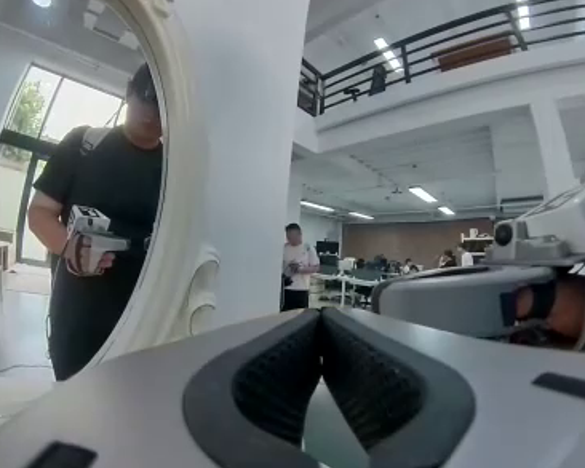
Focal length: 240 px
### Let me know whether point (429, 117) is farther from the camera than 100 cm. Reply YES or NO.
YES

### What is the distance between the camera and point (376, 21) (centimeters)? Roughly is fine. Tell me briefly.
From the lens, point (376, 21) is about 266 cm away.

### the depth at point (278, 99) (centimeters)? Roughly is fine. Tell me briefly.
The depth of point (278, 99) is 48 cm.

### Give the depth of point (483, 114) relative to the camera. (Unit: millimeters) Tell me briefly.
Point (483, 114) is at a depth of 1529 mm.

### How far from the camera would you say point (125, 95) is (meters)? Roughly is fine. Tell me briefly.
The estimated depth of point (125, 95) from the camera is 0.27 m.

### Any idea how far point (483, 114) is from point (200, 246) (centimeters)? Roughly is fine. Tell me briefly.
Going straight from point (483, 114) to point (200, 246) covers 237 cm.

